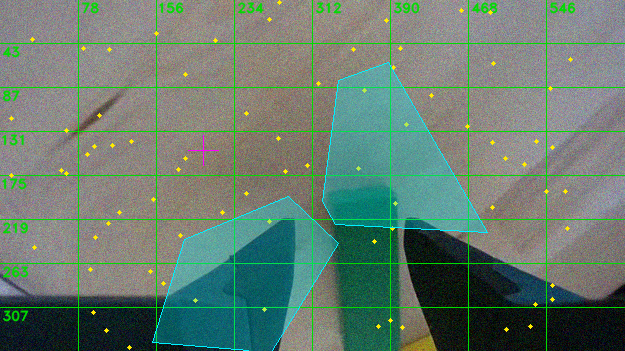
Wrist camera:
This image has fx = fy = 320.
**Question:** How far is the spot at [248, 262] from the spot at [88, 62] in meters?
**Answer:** roughly 0.093 metres

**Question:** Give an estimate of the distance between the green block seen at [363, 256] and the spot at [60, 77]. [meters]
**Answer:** Close to 0.127 metres.

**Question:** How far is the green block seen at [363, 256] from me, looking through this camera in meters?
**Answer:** Estimated at 0.128 metres.

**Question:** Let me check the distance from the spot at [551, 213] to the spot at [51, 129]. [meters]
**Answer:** ~0.222 metres

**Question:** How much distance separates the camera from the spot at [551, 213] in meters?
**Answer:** Estimated at 0.160 metres.

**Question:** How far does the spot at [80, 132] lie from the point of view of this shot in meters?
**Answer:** 0.112 metres or so.

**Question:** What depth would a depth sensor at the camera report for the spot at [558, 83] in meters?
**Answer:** Close to 0.141 metres.

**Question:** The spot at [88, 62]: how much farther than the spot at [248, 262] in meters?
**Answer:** Estimated 0.036 metres.

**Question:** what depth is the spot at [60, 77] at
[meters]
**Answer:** Around 0.107 metres.

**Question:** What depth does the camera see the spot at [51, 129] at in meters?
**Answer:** It's 0.110 metres away.

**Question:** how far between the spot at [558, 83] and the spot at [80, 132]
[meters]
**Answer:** approx 0.198 metres

